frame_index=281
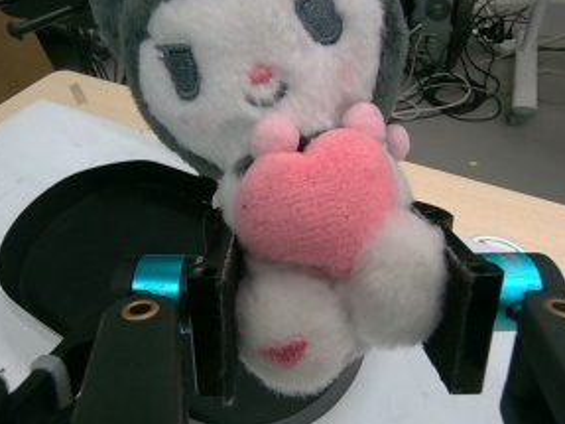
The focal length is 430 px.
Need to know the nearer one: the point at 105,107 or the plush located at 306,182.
The plush located at 306,182
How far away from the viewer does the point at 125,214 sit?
378 mm
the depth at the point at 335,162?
76 mm
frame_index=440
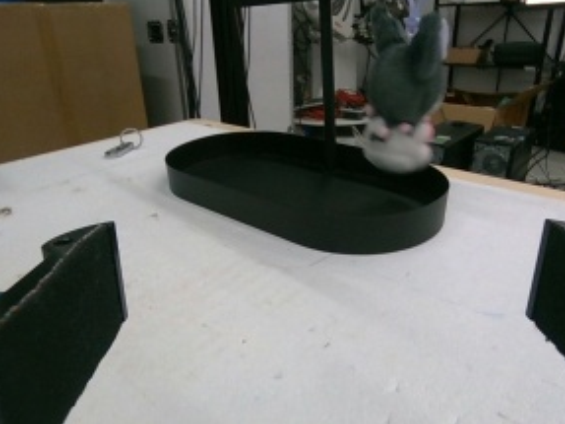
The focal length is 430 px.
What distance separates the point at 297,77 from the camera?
3074 mm
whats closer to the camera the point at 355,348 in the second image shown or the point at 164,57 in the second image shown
The point at 355,348 in the second image shown
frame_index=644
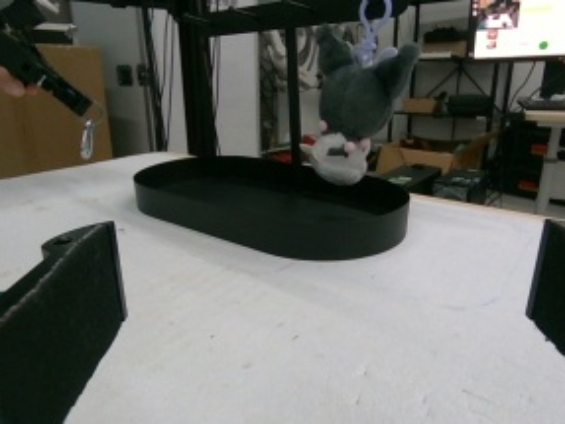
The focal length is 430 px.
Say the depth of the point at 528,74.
2640 mm
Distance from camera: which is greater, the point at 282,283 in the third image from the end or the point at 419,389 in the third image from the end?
The point at 419,389 in the third image from the end
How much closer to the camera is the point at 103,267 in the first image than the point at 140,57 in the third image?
1850 mm
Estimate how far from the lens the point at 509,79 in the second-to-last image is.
2761 mm
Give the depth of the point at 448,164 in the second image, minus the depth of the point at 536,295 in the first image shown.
1507 mm
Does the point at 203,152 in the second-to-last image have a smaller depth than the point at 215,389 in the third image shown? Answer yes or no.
No
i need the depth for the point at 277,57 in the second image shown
2449 mm
